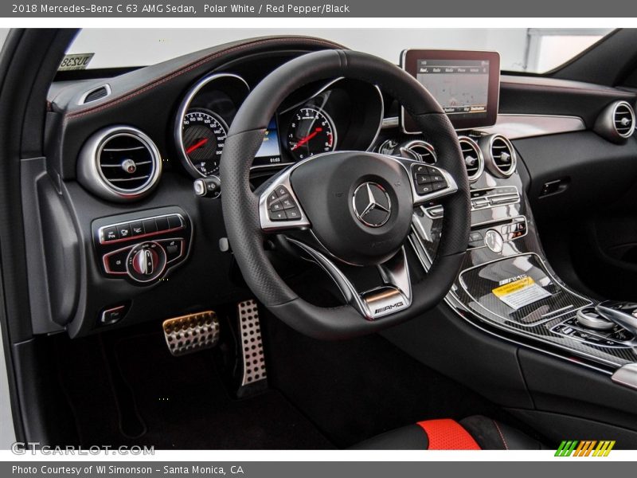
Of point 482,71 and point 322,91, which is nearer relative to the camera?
point 322,91

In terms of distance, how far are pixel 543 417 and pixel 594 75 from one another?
1.55 meters

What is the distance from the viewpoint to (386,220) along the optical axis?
1.09m

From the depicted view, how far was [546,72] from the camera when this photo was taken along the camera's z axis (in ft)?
7.91

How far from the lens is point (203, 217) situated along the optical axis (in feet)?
4.27

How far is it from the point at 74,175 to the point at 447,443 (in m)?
0.96

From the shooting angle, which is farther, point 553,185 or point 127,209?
point 553,185

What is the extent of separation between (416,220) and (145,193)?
708mm

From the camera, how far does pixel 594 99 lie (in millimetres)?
2279

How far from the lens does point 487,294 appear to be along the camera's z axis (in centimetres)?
160

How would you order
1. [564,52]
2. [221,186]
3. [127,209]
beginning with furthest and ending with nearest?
[564,52], [127,209], [221,186]

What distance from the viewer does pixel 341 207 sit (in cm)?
105

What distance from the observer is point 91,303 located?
1.18m

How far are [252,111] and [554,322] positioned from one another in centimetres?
99

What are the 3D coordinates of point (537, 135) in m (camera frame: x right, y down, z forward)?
(0.77, -0.37, 2.10)

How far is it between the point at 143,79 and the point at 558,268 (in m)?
1.89

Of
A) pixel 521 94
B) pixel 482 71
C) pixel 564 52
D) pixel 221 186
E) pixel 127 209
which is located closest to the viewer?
pixel 221 186

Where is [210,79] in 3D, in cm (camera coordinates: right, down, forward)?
(-23, -34, 125)

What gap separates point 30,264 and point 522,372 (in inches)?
44.9

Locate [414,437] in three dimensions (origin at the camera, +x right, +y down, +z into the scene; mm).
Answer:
(215, 445, 1329)

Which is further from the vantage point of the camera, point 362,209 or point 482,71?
point 482,71

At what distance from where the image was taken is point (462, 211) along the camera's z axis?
120cm

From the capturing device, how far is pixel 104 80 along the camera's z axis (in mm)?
1270
